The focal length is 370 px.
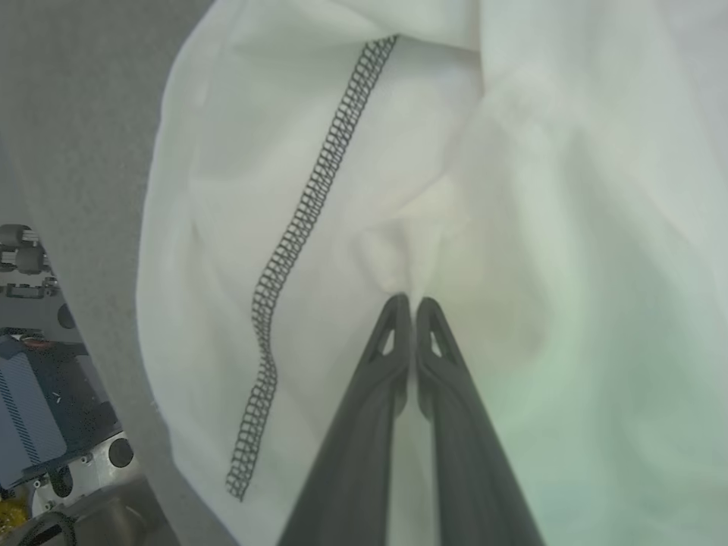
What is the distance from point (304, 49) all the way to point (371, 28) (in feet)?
0.07

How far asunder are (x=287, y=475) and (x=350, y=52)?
128 millimetres

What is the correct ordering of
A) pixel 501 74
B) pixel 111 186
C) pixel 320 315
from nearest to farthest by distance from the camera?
pixel 501 74
pixel 320 315
pixel 111 186

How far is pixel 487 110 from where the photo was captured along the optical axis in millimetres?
97

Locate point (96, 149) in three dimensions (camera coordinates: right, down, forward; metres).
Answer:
(-0.100, -0.047, 0.146)

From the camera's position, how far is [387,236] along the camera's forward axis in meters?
0.11

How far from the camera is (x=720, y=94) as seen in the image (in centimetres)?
10.2

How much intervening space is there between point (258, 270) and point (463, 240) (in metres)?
0.06

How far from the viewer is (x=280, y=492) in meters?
0.12

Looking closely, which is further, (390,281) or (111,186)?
(111,186)

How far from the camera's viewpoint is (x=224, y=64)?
0.11 metres

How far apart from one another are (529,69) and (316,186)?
6.8 centimetres

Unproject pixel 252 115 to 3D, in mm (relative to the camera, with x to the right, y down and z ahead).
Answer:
(-34, -48, 116)

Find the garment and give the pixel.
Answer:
(556, 189)

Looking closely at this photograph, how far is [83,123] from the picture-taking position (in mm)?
148

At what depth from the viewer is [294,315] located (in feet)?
0.39

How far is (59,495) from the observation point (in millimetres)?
439

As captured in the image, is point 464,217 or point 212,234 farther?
point 212,234
